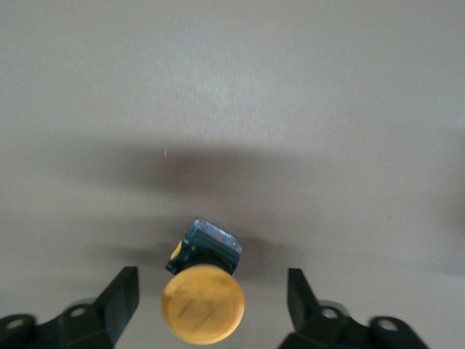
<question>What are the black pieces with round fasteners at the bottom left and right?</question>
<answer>Gripper fingers</answer>
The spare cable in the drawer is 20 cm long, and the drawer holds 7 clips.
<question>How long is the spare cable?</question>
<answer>20 cm</answer>
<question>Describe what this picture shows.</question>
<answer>A small dark object with a round yellow-orange part sits on a plain pale grey surface between two black gripper fingers.</answer>
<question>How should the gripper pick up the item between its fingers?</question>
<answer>Gently, from both sides</answer>
